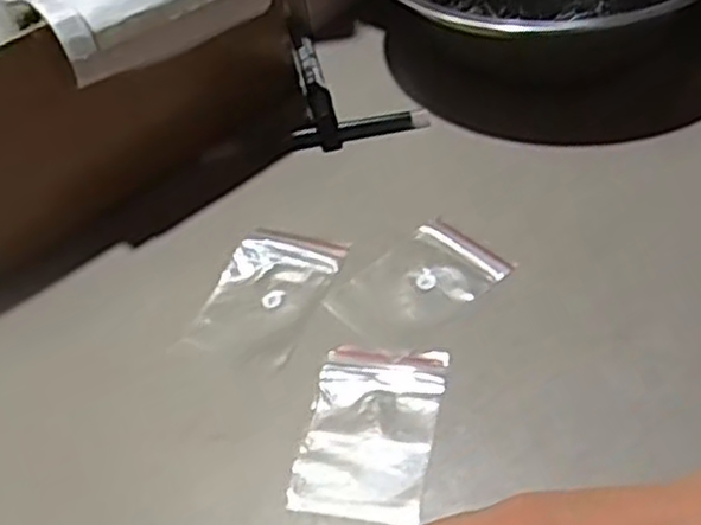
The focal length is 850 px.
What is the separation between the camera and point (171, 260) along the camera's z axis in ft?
1.59

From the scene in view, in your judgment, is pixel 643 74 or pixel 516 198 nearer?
pixel 516 198

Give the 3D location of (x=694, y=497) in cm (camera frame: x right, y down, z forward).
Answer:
(9.1, 6.2, 21.5)

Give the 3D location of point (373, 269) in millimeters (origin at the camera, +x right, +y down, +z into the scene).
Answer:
(14, 4, 458)

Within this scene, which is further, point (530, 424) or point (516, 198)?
point (516, 198)

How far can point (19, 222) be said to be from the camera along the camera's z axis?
0.48 m

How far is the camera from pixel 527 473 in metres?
0.36

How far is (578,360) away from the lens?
1.312 feet

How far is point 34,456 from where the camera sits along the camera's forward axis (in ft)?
1.36

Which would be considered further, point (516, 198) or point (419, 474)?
point (516, 198)

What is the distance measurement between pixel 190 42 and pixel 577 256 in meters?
0.24

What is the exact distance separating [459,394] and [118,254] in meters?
0.22

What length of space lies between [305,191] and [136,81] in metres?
0.11

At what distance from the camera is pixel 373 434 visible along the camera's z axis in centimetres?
38.7

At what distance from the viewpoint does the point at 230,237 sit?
0.49m

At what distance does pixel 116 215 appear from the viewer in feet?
1.68

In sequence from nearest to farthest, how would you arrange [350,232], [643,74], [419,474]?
[419,474]
[350,232]
[643,74]

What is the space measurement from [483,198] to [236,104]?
0.570 feet

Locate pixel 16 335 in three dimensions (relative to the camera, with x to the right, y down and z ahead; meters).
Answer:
(-0.175, 0.040, 0.464)

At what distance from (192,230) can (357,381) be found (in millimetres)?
151

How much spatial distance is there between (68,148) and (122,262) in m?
0.07

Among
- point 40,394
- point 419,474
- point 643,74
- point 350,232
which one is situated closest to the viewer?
point 419,474

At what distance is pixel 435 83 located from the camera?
62.2 cm
